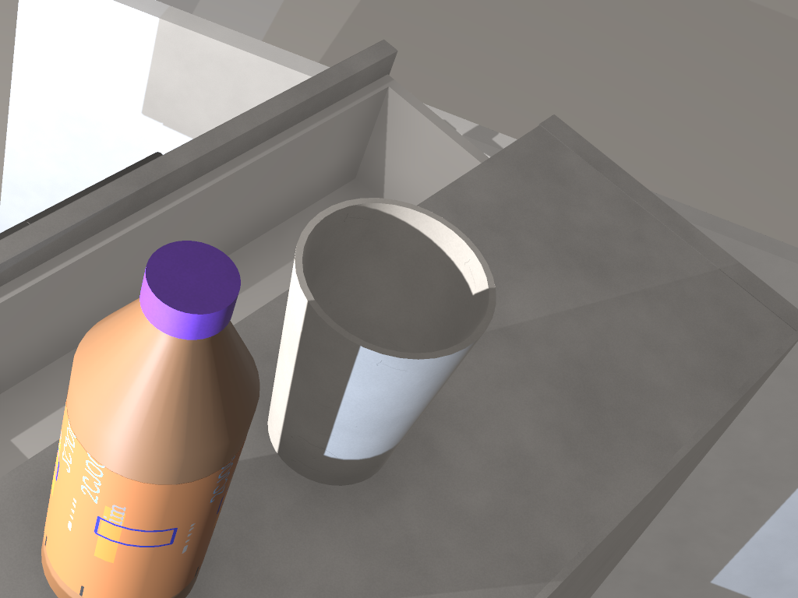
Input: Looking at this photo, would you say the bottle near (151, 434) is nearer to the camera than the cup near (386, 303)?
Output: yes
Input: Looking at this photo, would you say the spot at (18, 264) is nearer to the camera than the spot at (286, 42)?
Output: yes
Input: Looking at this photo, would you say the spot at (509, 73) is nearer to the camera than the spot at (637, 398)?
Output: no
Input: Looking at this photo, would you say the spot at (434, 325) is nearer to the camera than the spot at (230, 197)?
Output: yes
Input: distance camera the spot at (645, 351)
I need it in inches.
Output: 28.2 in
Input: Say how far the cup near (386, 303) is from the spot at (286, 42). I need it in inches.
Output: 92.2 in
Input: Give an estimate of the distance between the bottle near (151, 434) and the spot at (509, 73). I need it in inches.
Output: 104.1 in
